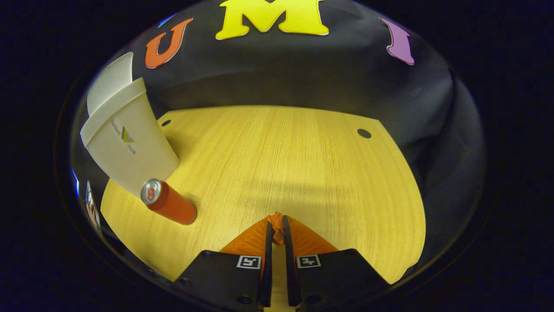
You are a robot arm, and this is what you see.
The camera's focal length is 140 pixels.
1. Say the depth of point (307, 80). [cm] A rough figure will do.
39 centimeters
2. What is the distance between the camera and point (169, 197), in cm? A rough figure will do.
15 centimeters
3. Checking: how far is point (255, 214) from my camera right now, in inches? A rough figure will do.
9 inches
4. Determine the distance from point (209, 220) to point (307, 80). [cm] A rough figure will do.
53 centimeters
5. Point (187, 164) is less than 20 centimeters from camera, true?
No
